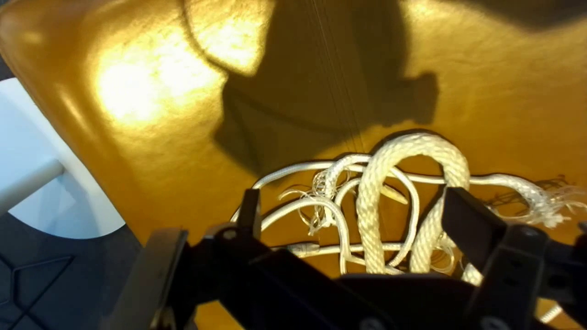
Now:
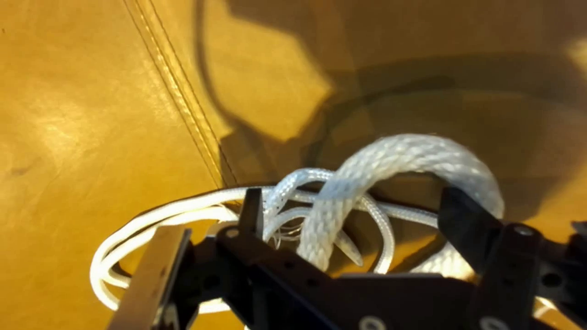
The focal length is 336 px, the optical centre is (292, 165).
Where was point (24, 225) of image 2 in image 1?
[198, 169]
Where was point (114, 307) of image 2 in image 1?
hidden
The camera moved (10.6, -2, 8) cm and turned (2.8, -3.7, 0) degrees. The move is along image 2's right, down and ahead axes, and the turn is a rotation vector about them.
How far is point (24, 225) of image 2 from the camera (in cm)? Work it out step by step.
Match in image 1: (198, 169)
Lens distortion: small
Corrected for the turn = (198, 169) rotated by (-2.8, 3.7, 0) degrees = (221, 185)
Disparity in x = 221 - 24 = 197 px
Pixels from centre = 221 - 292 = -71 px
Depth = (focal length * move right - pixels from centre * move ahead) / disparity = (336 * 10.6 - (-71) * 8) / 197 = (3561.6 - (-568)) / 197 = 4129.6 / 197 = 21.0 cm
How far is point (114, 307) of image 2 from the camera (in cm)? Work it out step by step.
Match in image 1: hidden, so can't triangulate
Estimated depth ≈ 21.9 cm
